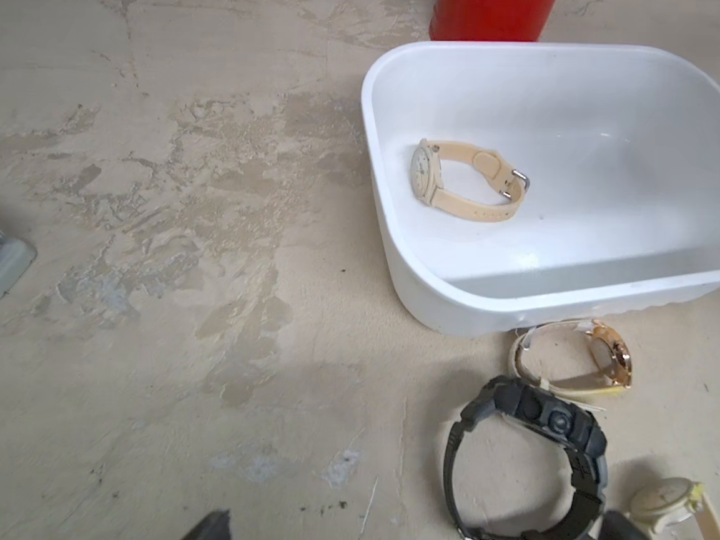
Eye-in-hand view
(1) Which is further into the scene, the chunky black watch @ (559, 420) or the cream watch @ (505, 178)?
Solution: cream watch
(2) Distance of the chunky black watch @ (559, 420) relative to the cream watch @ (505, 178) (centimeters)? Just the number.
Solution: 16.0
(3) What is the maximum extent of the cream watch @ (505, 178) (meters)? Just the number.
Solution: 0.077
